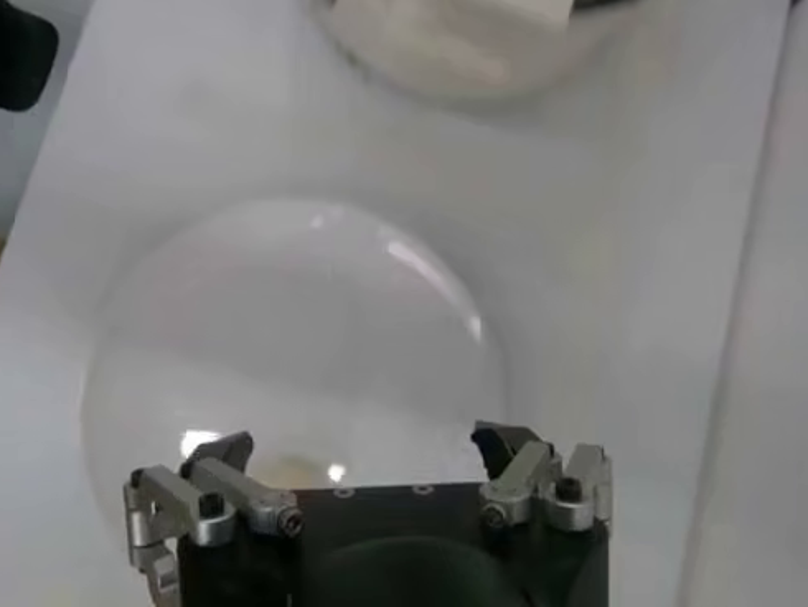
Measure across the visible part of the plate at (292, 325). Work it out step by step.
True span ≈ 30.9 cm
Edge pixels: (90, 375), (486, 325)
Apparent span = √((486 - 90)² + (375 - 325)²) = 399 px
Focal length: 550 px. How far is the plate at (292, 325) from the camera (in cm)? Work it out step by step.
Distance = focal length · true span / apparent span = 550 · 30.9 / 399 = 42.6 cm
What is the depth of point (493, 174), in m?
0.470
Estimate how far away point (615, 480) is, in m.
0.458
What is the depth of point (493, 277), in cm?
46.1
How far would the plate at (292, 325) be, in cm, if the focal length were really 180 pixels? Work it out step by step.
Distance = focal length · true span / apparent span = 180 · 30.9 / 399 = 13.9 cm
